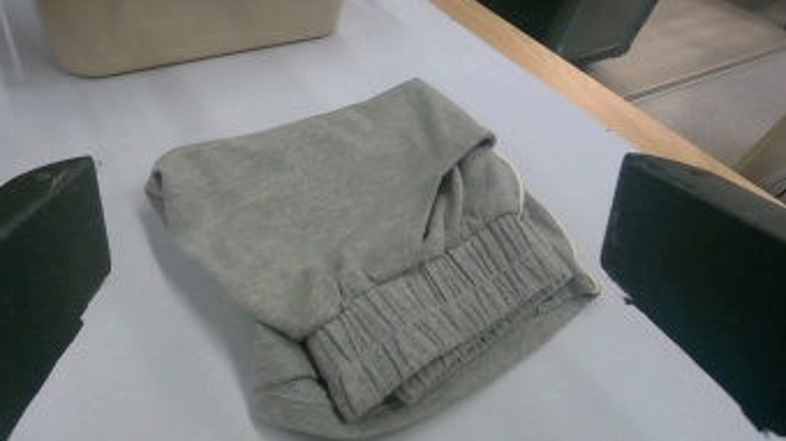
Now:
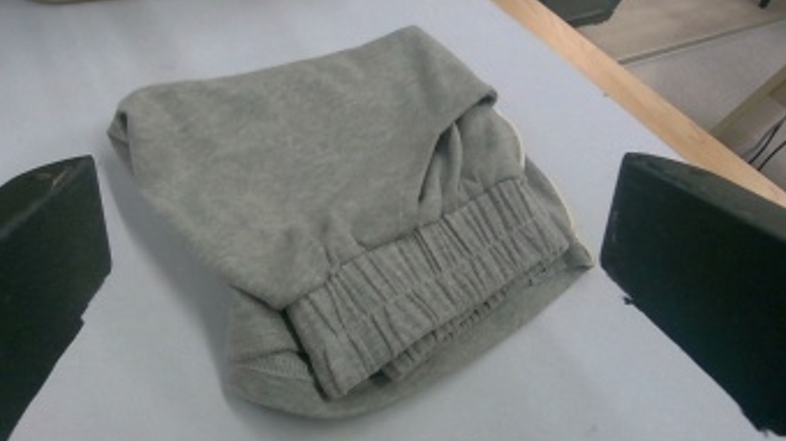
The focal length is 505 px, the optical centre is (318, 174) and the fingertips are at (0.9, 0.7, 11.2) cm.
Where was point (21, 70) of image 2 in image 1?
[69, 138]
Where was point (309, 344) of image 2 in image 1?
[326, 371]
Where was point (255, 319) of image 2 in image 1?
[277, 350]
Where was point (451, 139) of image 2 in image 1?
[453, 180]
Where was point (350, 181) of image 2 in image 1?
[361, 223]
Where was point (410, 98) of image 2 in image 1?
[415, 144]
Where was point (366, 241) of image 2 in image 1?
[375, 276]
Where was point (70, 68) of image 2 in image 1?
[111, 134]
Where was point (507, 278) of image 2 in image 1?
[510, 306]
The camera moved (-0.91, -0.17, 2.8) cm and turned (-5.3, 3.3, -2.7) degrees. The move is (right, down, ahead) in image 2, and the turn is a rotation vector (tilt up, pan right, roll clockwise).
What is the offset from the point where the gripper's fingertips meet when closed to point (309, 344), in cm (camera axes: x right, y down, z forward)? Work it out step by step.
Same point in image 1: (326, 371)
Lens distortion: small
Corrected for the turn = (326, 371) rotated by (5.3, -3.3, 2.7) degrees = (289, 319)
Parallax in y = 319 - 344 = -25 px
Pixels from centre = 319 - 174 = 145 px
Depth = (focal length * move down - pixels from centre * move ahead) / parallax = (505 * (-0.17) - 145 * 2.8) / (-25) = (-85.85 - 406) / (-25) = -491.85 / (-25) = 19.7 cm
Right of the camera = (x - centre x) * depth / focal length = (309 - 318) * 19.7 / 505 = -0.4 cm
Down from the camera = (y - centre y) * depth / focal length = (344 - 174) * 19.7 / 505 = 6.6 cm
Offset = (right, down, depth) - fingertips = (-0.4, 6.6, 19.7) - (0.9, 0.7, 11.2) = (-1.3, 5.9, 8.5) cm
Between the fingers? no
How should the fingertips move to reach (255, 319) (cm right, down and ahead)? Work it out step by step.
Same point in image 1: (277, 350)
Lens distortion: small
Corrected for the turn = (277, 350) rotated by (5.3, -3.3, 2.7) degrees = (242, 297)
Parallax in y = 297 - 319 = -22 px
Pixels from centre = 297 - 174 = 123 px
Depth = (focal length * move down - pixels from centre * move ahead) / parallax = (505 * (-0.17) - 123 * 2.8) / (-22) = (-85.85 - 344.4) / (-22) = -430.25 / (-22) = 19.6 cm
Right of the camera = (x - centre x) * depth / focal length = (255 - 318) * 19.6 / 505 = -2.4 cm
Down from the camera = (y - centre y) * depth / focal length = (319 - 174) * 19.6 / 505 = 5.6 cm
Offset = (right, down, depth) - fingertips = (-2.4, 5.6, 19.6) - (0.9, 0.7, 11.2) = (-3.3, 4.9, 8.4) cm
Between the fingers? no
